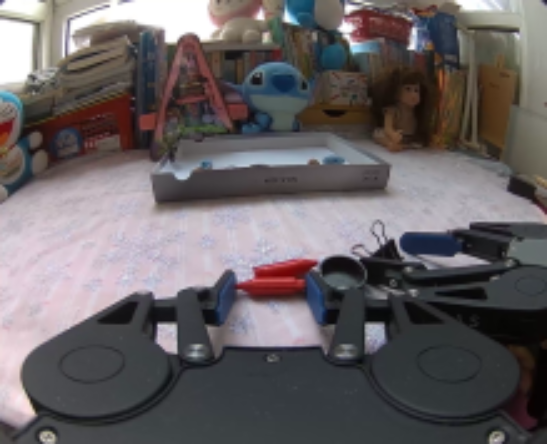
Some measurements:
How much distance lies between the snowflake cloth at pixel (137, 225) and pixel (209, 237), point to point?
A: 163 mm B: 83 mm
B: 83 mm
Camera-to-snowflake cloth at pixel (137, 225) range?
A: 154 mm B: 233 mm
B: 233 mm
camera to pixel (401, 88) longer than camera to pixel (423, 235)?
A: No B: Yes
B: Yes
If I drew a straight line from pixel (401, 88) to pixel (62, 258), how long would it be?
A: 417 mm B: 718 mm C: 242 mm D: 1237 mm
B: 718 mm
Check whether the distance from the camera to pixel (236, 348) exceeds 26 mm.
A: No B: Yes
B: Yes
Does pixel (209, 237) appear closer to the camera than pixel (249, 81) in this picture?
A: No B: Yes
B: Yes
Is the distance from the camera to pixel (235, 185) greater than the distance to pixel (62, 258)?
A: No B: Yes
B: Yes
